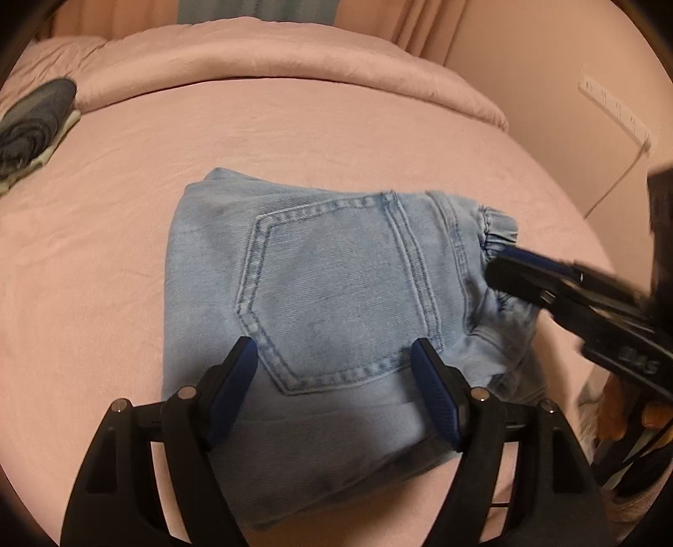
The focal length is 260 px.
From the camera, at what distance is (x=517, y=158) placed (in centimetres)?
44.7

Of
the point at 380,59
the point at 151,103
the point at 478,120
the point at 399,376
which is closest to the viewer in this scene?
the point at 399,376

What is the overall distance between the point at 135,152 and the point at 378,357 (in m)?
0.289

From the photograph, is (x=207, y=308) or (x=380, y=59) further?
(x=380, y=59)

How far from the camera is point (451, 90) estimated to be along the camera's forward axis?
47.3 cm

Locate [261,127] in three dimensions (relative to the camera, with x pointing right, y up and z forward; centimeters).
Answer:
(-8.1, 16.3, 24.1)

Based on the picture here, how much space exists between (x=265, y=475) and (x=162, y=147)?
0.284 m

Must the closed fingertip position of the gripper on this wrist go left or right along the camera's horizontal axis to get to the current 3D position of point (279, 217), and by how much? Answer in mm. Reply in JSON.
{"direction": "left", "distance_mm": 29}

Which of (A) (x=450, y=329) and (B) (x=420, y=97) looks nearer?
(A) (x=450, y=329)

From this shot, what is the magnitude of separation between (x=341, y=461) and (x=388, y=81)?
0.574 m

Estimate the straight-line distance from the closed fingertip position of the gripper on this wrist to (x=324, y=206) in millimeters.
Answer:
71

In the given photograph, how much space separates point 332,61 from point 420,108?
19.6cm

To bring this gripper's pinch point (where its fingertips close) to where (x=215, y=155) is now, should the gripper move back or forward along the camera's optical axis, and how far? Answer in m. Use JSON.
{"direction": "forward", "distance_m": 0.071}

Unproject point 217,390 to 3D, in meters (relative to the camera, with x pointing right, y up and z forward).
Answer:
(-0.037, -0.036, 0.069)

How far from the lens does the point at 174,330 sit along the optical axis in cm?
10.2

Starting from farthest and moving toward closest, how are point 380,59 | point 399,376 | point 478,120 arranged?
point 478,120
point 380,59
point 399,376

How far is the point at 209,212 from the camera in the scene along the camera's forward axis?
0.133 metres

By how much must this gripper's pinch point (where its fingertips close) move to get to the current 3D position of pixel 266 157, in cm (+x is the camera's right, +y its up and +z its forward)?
(-6.2, 14.2, 8.1)

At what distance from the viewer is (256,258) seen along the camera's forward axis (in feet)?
0.396

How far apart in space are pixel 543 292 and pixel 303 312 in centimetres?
12.3

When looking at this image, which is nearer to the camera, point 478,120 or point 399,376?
point 399,376

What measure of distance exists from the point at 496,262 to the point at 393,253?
5.7 cm

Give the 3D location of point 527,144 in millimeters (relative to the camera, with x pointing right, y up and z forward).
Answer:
(810, 554, 758)

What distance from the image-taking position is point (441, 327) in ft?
0.389

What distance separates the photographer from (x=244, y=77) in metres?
0.335

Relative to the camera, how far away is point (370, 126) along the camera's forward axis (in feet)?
0.973

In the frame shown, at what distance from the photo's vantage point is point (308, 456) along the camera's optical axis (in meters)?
0.079
